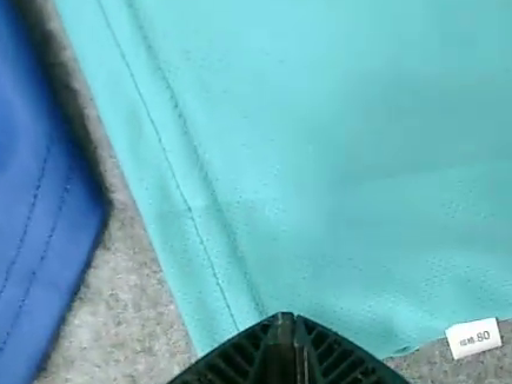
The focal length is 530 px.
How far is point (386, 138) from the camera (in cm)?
13.6
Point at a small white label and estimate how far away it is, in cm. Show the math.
Position in the image: (473, 339)
Edge pixels: (448, 344), (498, 330)
Apparent span = sqrt((498 - 448)**2 + (344 - 330)**2) = 52 px
Physical span ~ 1.5 cm
Depth = focal length * physical span / apparent span = 530 * 1.5 / 52 = 15.3 cm
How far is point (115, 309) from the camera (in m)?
0.16
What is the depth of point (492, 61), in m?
0.13
